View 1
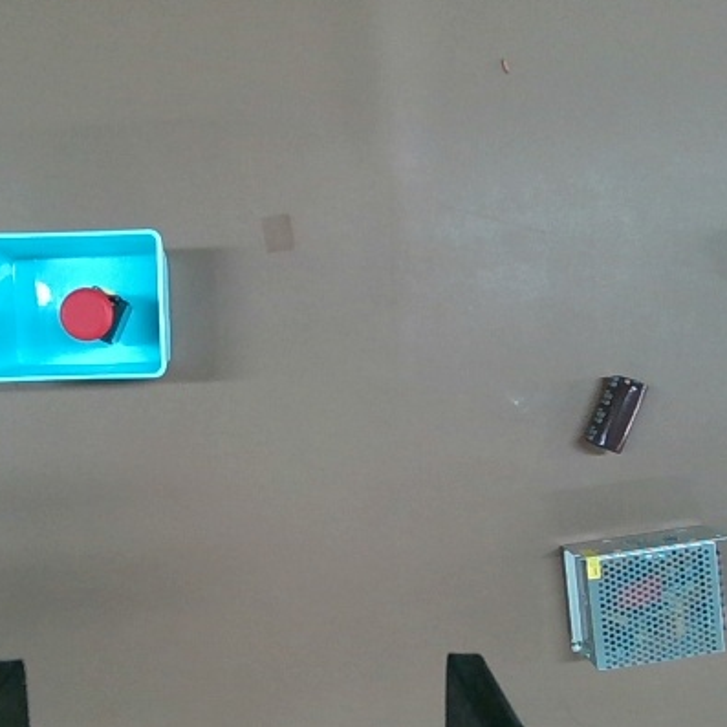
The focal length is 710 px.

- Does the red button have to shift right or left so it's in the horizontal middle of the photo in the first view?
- Right
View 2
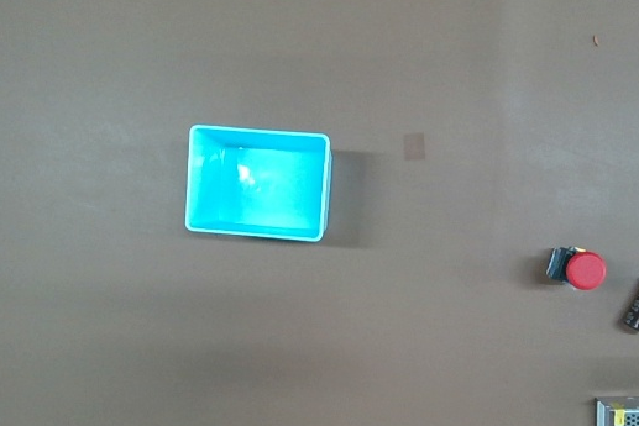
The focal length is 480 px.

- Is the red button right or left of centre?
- Right
